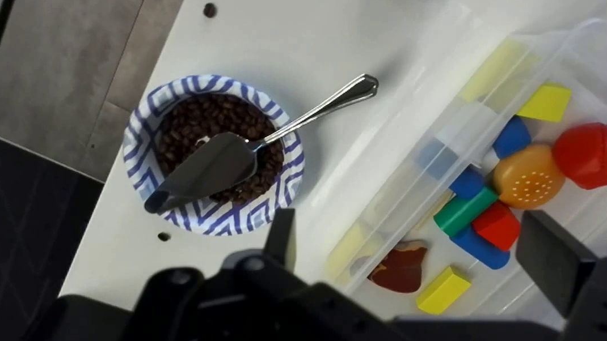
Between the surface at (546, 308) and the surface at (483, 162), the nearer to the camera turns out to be the surface at (483, 162).
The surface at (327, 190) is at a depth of 0.420 metres.
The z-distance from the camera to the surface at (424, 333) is 0.088 metres.
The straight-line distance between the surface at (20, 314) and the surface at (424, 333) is 2.164 metres.
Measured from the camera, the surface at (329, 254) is 0.456 metres away.
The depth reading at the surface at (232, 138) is 0.363 metres.
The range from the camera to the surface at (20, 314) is 1.799 metres.
